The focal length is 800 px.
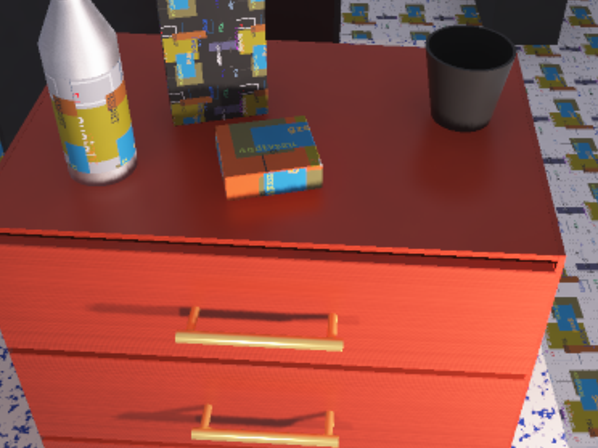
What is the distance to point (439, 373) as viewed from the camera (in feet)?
2.45

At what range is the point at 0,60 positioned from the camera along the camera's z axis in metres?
1.17

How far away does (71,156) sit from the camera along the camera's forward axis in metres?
0.70

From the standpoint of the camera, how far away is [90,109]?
0.66 metres

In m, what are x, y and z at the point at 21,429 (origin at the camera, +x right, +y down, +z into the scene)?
(-0.344, 0.255, 1.044)

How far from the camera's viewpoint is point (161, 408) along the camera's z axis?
81.3 cm

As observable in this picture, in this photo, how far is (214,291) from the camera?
0.69 metres

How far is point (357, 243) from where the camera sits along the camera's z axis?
0.66 m

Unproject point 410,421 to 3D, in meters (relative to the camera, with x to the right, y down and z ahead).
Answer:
(0.110, 0.193, 0.797)

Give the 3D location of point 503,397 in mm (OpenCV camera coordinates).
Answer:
(193, 163, 759)

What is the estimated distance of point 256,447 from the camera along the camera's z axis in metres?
0.86

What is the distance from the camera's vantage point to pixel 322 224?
675 millimetres
